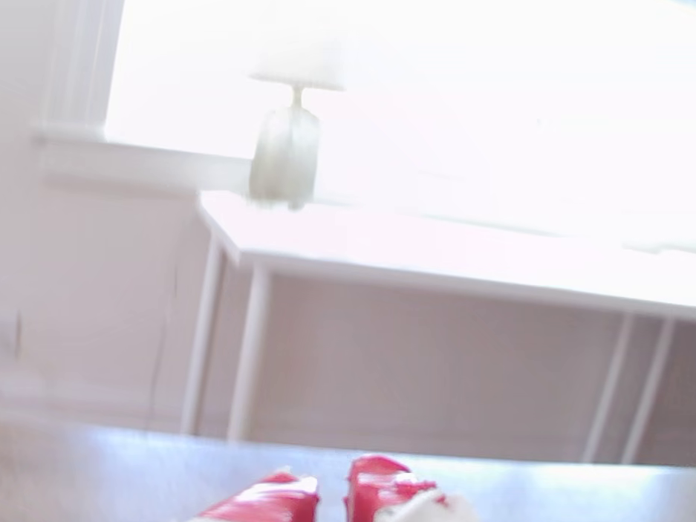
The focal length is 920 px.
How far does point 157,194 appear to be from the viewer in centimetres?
197.5

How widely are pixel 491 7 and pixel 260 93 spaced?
563mm

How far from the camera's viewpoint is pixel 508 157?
81.46 inches

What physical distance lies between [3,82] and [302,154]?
68.3cm

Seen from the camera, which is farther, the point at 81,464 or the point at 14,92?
the point at 14,92

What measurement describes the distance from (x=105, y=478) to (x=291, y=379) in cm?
160.5

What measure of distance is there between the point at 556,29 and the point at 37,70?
1.177 m

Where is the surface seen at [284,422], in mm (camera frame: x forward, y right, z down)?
(2143, -147, 380)

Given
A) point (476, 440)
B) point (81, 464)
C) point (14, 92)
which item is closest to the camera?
point (81, 464)

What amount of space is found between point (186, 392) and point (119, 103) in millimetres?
671

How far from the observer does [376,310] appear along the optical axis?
211.0 centimetres

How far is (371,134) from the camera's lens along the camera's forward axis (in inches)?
79.00

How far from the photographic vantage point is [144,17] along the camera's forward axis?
6.177 feet

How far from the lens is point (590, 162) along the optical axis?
2.110 m

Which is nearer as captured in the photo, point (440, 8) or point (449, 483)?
point (449, 483)

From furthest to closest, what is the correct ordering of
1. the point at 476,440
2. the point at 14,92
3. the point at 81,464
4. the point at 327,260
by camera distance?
the point at 476,440 > the point at 14,92 > the point at 327,260 > the point at 81,464

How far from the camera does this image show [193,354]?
206.5 cm

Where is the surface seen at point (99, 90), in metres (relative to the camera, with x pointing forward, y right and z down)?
(1.901, -0.529, -0.375)

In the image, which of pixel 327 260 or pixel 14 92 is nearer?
pixel 327 260

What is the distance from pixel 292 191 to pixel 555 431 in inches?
38.99

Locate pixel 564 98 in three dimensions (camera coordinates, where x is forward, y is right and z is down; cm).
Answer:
(206.4, 51.2, -38.4)

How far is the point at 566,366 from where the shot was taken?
224.3cm

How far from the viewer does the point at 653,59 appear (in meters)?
2.083
